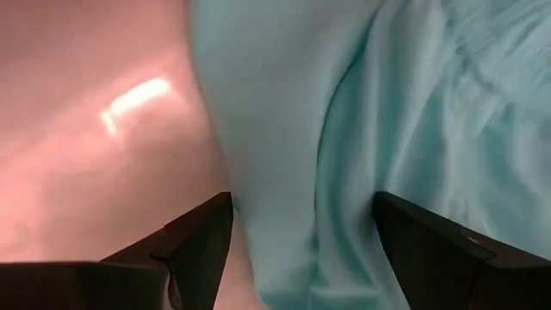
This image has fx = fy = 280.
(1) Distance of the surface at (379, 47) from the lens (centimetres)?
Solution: 11.0
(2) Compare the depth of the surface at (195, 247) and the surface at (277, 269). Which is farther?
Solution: surface at (277, 269)
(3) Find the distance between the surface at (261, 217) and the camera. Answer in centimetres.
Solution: 11.0
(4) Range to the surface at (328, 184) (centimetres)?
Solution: 11.1
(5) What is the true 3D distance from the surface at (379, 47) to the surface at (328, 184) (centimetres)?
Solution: 5.8
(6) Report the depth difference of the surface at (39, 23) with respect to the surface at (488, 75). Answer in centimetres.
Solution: -4.5
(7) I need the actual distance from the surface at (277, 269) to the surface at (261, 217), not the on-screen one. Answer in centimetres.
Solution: 2.2
